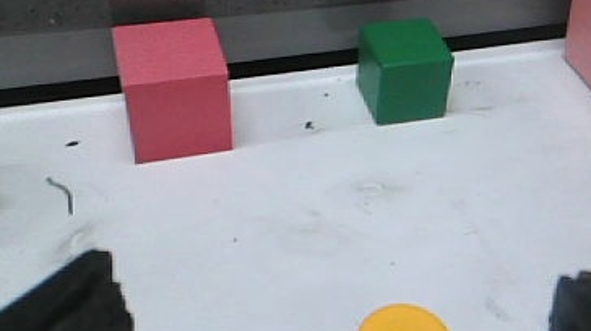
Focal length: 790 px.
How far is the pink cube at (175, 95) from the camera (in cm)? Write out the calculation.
Real size ≈ 8.1 cm
Edge pixels: (164, 21), (185, 154)
Size in pixels = √((185 − 164)² + (154 − 21)²) = 135 px
Distance from the camera = focal length × real size ÷ size in pixels = 790 × 8.1 ÷ 135 = 47.4 cm
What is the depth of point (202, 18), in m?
0.49
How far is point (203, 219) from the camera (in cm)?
44.7
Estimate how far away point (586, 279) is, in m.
0.11
